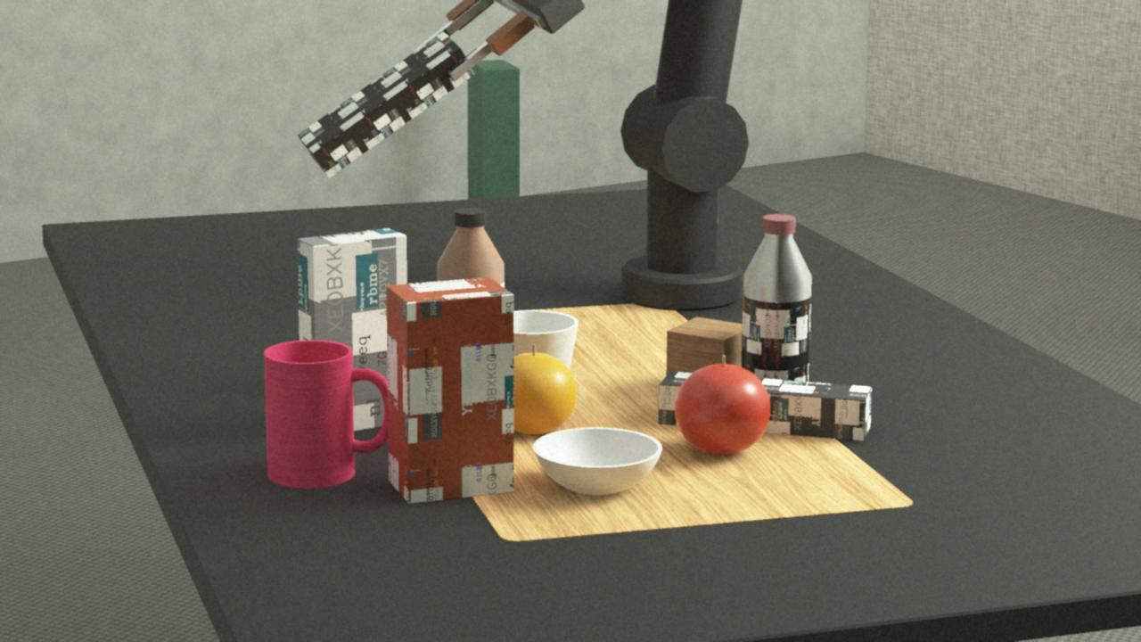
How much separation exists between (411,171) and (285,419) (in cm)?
421.7

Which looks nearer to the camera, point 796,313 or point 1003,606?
point 1003,606

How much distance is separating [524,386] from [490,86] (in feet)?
11.238

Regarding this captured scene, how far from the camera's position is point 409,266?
2.741 meters

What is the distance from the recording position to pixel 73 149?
561.0 cm

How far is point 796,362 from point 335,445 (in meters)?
0.458

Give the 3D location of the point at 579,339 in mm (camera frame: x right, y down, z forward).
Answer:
(10, 19, 2431)

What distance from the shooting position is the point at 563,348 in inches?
86.02

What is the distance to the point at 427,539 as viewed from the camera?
185.5 cm

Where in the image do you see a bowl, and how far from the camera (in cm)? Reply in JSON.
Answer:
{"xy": [597, 458], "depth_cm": 201.3}

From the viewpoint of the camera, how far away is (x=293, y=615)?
1698mm

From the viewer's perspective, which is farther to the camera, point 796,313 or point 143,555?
point 143,555

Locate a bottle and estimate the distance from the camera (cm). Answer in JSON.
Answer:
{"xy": [776, 306], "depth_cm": 215.3}

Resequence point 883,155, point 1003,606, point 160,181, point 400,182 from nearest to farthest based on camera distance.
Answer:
point 1003,606 < point 160,181 < point 400,182 < point 883,155

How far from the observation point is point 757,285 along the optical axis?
84.86 inches

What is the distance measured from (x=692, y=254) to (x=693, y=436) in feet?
1.782

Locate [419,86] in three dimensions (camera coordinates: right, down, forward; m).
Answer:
(-0.155, -0.240, 2.398)

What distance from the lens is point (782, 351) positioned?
2164 mm

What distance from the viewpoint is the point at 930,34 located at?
6.690m
